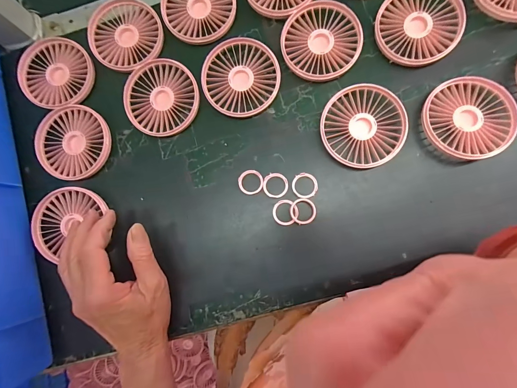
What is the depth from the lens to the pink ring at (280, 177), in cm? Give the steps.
Opposite edges: (262, 185), (288, 185)
Actual size parallel to the image plane ≈ 2.8 cm
Size in pixels = 288 - 262 = 26 px
Focal length ≈ 270 px
Depth = focal length · actual size / size in pixels = 270 · 2.8 / 26 = 29.1 cm
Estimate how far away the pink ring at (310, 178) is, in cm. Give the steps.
Opposite edges: (291, 185), (318, 185)
Actual size parallel to the image plane ≈ 2.9 cm
Size in pixels = 318 - 291 = 27 px
Depth = focal length · actual size / size in pixels = 270 · 2.9 / 27 = 29.0 cm
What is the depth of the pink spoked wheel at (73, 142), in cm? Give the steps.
Opposite edges: (34, 142), (111, 142)
Actual size parallel to the image plane ≈ 9.3 cm
Size in pixels = 111 - 34 = 77 px
Depth = focal length · actual size / size in pixels = 270 · 9.3 / 77 = 32.6 cm
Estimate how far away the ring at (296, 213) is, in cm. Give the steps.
Opposite edges: (289, 212), (316, 212)
Actual size parallel to the image plane ≈ 2.9 cm
Size in pixels = 316 - 289 = 27 px
Depth = focal length · actual size / size in pixels = 270 · 2.9 / 27 = 29.0 cm
